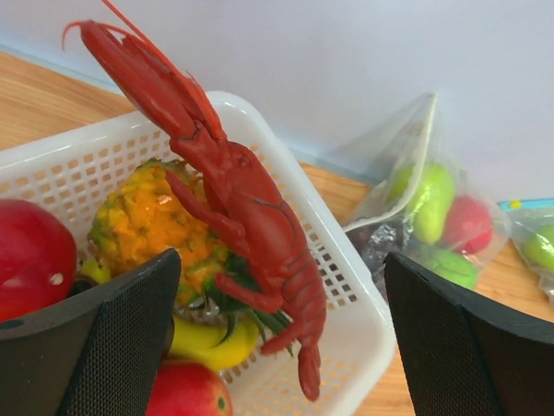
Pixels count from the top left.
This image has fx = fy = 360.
(1) Does the gap between the lens and the point at (447, 346) exceed 21 cm? Reply YES or NO.
Solution: NO
(2) What depth does the camera see the point at (30, 62) at?
Solution: 36.6 cm
(3) What's the camera's distance to the point at (445, 213)?
Solution: 38.8 cm
(4) Roughly how far is the point at (47, 81) from the point at (445, 213) in the actual scene?
Solution: 42.5 cm
(5) Calculate the distance from the point at (258, 184) to the point at (452, 413).
Solution: 17.2 cm
